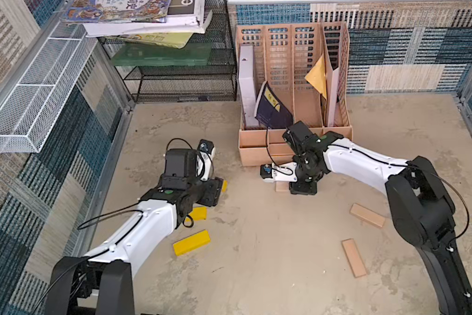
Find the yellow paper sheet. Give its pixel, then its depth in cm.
(317, 75), 92.3 cm
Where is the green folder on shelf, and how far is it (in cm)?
(197, 54), 106.0 cm
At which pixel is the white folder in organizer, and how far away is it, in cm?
(247, 71), 100.2 cm
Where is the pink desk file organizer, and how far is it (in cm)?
(286, 71), 119.0 cm
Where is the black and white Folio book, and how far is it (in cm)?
(187, 13), 81.7 cm
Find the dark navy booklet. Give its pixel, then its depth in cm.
(270, 110), 107.1 cm
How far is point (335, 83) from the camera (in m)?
0.894
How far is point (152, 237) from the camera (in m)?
0.555
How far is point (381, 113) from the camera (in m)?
1.191
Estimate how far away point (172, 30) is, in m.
0.853
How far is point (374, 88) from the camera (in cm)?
126.4
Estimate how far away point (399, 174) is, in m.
0.604
